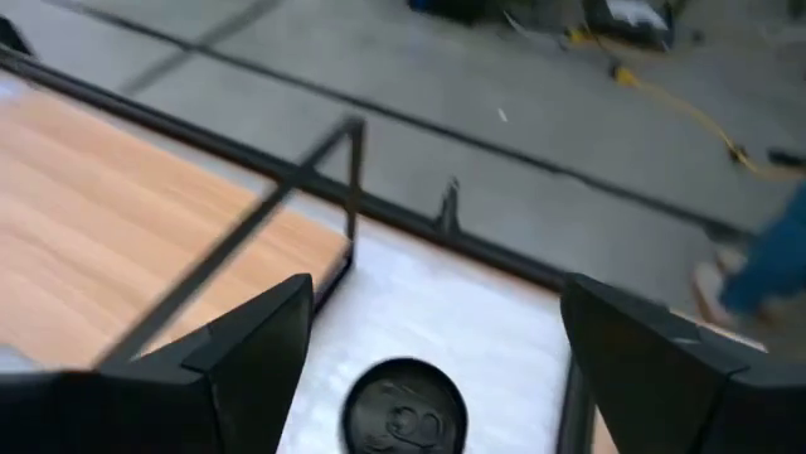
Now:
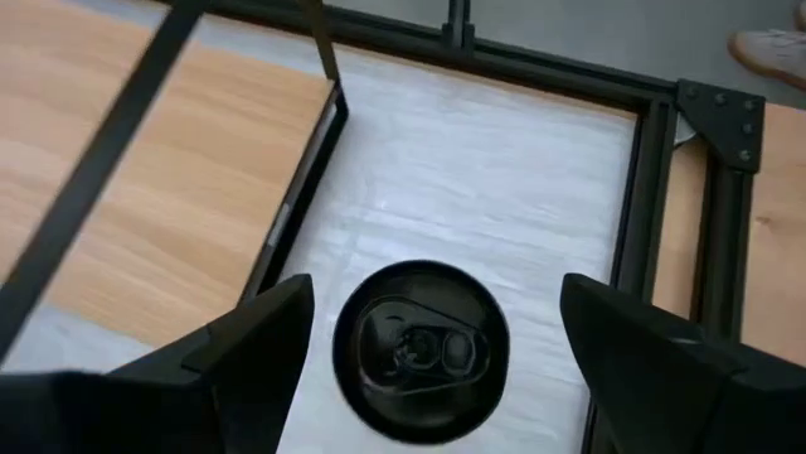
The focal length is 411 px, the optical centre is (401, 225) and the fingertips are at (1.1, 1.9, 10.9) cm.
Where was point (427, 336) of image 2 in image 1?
[408, 414]
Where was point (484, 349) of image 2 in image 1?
[449, 428]
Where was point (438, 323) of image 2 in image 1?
[418, 405]
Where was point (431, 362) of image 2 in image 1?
[409, 434]
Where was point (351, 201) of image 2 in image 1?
[342, 336]
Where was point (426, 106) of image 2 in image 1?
[415, 271]
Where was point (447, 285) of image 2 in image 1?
[426, 378]
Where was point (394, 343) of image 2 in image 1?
[383, 415]
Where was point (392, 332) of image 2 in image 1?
[382, 406]
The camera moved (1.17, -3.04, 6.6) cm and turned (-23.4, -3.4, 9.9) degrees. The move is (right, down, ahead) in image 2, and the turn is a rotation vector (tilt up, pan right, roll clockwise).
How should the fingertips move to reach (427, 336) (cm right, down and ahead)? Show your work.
Match in image 1: (408, 414)
Lens distortion: small
Corrected for the turn = (408, 414) rotated by (23.4, 3.4, -9.9) degrees = (447, 230)
Parallax in y = 230 - 336 = -106 px
Pixels from centre = 230 - 225 = 5 px
Depth = (focal length * move down - pixels from centre * move ahead) / parallax = (411 * (-3.04) - 5 * 6.6) / (-106) = (-1249.44 - 33) / (-106) = -1282.44 / (-106) = 12.1 cm
Right of the camera = (x - centre x) * depth / focal length = (427 - 401) * 12.1 / 411 = 0.8 cm
Down from the camera = (y - centre y) * depth / focal length = (336 - 225) * 12.1 / 411 = 3.3 cm
Offset = (right, down, depth) - fingertips = (0.8, 3.3, 12.1) - (1.1, 1.9, 10.9) = (-0.3, 1.4, 1.2) cm
Would closing now pinch that exact spot? maybe
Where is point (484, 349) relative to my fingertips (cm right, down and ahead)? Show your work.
Match in image 1: (449, 428)
Lens distortion: small
Corrected for the turn = (449, 428) rotated by (23.4, 3.4, -9.9) degrees = (486, 236)
Parallax in y = 236 - 349 = -113 px
Pixels from centre = 236 - 225 = 11 px
Depth = (focal length * move down - pixels from centre * move ahead) / parallax = (411 * (-3.04) - 11 * 6.6) / (-113) = (-1249.44 - 72.6) / (-113) = -1322.04 / (-113) = 11.7 cm
Right of the camera = (x - centre x) * depth / focal length = (484 - 401) * 11.7 / 411 = 2.4 cm
Down from the camera = (y - centre y) * depth / focal length = (349 - 225) * 11.7 / 411 = 3.5 cm
Offset = (right, down, depth) - fingertips = (2.4, 3.5, 11.7) - (1.1, 1.9, 10.9) = (1.3, 1.6, 0.8) cm
Would closing now pinch that exact spot? no
